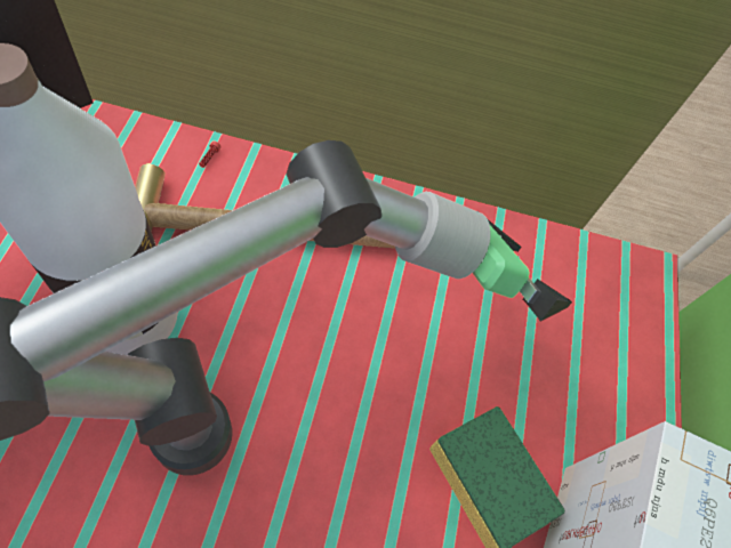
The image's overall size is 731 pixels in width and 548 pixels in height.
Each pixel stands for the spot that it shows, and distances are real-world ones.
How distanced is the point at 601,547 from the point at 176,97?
3.046ft

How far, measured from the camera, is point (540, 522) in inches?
19.37

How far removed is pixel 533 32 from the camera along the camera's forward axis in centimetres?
76.9

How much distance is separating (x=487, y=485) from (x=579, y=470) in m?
0.085

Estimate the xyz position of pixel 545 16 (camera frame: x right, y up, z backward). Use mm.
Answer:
(223, 319, -746)

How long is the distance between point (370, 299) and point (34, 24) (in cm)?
37.4

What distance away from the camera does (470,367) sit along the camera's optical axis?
1.943 ft

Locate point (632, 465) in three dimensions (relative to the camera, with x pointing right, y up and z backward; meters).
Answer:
(0.189, -0.136, -0.429)

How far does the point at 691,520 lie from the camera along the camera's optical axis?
0.380 metres

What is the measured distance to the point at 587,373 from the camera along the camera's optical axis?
60.4 centimetres

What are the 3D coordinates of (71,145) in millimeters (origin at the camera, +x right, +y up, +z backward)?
(-171, 75, -344)

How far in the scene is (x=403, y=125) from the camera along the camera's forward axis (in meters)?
0.960

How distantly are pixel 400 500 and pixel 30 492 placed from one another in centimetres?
31.1

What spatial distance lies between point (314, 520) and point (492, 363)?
0.226 metres

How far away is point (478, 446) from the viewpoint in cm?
51.6

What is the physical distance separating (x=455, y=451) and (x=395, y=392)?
0.280 feet

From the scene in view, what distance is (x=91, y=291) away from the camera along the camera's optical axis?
0.315 meters

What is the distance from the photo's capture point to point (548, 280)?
0.652m
